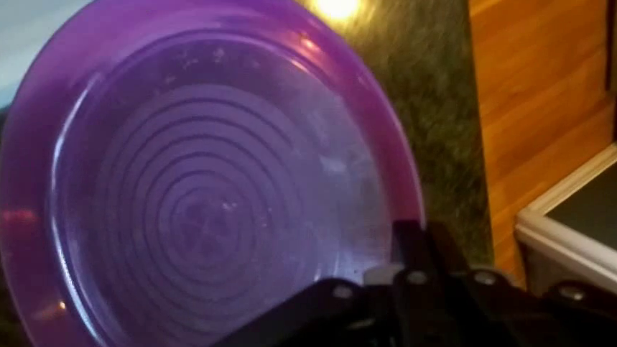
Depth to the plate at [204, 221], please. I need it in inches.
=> It's roughly 7.9 inches from the lens.
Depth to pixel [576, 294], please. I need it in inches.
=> It's roughly 4.6 inches from the lens.
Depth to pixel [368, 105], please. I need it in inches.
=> It's roughly 7.6 inches from the lens.
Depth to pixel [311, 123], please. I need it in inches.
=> It's roughly 7.8 inches from the lens.
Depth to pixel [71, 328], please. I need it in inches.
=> It's roughly 7.5 inches from the lens.
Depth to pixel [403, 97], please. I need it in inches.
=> It's roughly 16.4 inches from the lens.
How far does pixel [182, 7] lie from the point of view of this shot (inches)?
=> Roughly 7.2 inches from the viewpoint.
